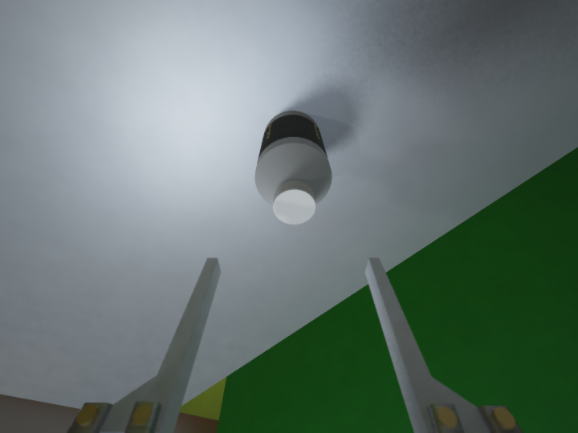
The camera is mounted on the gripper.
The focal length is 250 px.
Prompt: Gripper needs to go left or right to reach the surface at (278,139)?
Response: left

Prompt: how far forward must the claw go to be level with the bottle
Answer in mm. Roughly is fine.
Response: 85 millimeters

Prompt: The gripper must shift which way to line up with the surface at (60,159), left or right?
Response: left

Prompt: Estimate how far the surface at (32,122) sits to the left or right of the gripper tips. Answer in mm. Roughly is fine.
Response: left: 276 millimeters

